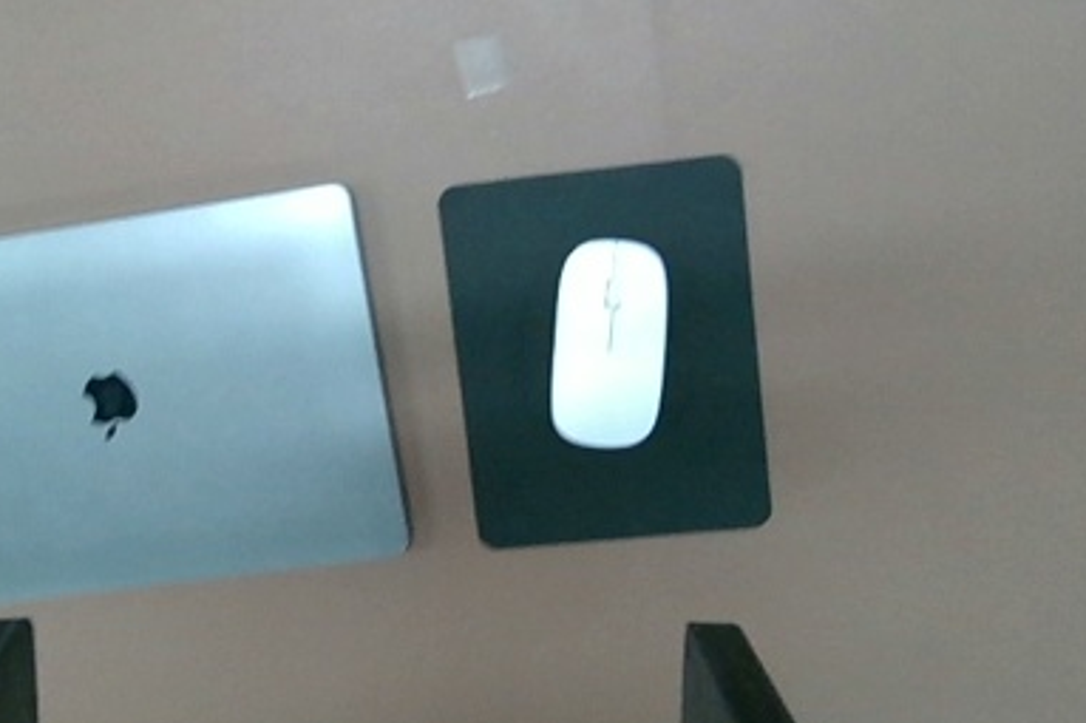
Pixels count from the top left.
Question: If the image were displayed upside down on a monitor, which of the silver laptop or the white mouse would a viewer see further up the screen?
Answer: the silver laptop

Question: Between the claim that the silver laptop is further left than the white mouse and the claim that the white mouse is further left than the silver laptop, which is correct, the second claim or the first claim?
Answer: the first claim

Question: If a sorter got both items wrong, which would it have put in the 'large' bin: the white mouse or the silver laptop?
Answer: the white mouse

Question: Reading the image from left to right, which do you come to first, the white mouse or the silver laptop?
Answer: the silver laptop

